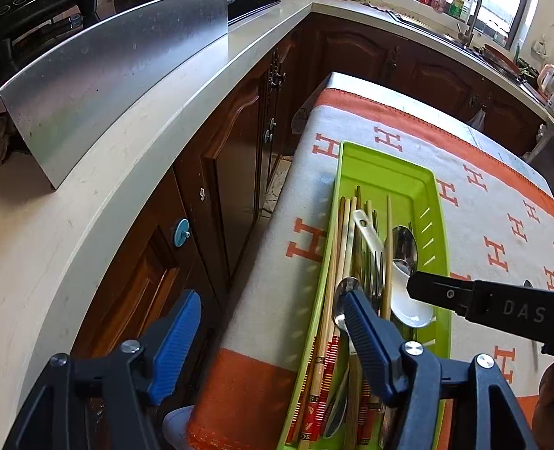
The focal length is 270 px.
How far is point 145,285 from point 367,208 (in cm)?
25.7

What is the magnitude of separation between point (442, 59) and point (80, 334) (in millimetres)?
1133

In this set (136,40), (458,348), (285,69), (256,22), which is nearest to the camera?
(136,40)

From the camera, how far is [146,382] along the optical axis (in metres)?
0.061

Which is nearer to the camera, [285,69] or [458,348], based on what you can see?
[458,348]

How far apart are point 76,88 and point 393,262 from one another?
0.295 meters

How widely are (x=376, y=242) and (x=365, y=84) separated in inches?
16.20

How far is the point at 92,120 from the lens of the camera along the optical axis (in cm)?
15.9

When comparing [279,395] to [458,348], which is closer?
[279,395]

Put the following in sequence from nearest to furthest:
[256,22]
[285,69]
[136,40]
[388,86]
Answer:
1. [136,40]
2. [256,22]
3. [285,69]
4. [388,86]

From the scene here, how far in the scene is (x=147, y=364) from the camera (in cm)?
6.7

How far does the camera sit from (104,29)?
127mm

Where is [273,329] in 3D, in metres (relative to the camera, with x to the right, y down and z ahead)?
(-0.003, 0.085, 0.203)

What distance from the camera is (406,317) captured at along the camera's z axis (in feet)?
0.634

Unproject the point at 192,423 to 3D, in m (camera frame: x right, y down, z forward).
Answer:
(-0.064, 0.152, 0.153)

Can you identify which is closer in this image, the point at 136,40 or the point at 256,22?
the point at 136,40

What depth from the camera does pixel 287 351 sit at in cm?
19.4

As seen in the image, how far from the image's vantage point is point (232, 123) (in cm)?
40.3

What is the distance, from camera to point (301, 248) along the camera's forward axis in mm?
247

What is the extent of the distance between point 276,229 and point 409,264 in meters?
0.133

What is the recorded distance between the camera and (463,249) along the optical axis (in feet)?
0.880

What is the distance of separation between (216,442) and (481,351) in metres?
0.272

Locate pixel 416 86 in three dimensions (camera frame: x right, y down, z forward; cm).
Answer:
(52.3, -51.5, 79.3)
